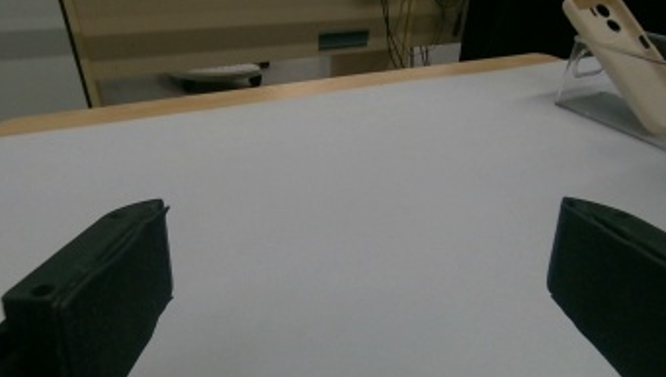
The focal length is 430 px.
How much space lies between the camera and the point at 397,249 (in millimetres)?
262

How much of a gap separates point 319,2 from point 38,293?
1597 mm

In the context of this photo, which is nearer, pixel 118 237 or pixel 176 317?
pixel 118 237

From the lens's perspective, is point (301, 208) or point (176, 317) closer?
point (176, 317)

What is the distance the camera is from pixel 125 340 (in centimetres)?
7.3

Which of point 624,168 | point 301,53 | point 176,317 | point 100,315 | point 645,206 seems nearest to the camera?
point 100,315

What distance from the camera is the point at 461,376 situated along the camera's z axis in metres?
0.192

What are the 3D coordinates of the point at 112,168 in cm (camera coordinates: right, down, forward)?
(-17.1, -1.5, 31.9)

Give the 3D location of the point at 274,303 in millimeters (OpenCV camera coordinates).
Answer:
(-31, 60, 219)

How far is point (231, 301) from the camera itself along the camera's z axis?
218mm

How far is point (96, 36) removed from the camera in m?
1.240

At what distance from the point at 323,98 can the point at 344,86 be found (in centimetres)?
10.4

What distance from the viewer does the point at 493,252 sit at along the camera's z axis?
0.264 meters

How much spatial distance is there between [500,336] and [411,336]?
0.045m

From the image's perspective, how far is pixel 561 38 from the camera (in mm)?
1347

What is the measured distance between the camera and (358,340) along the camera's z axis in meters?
0.204

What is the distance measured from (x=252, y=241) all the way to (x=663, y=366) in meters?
0.214
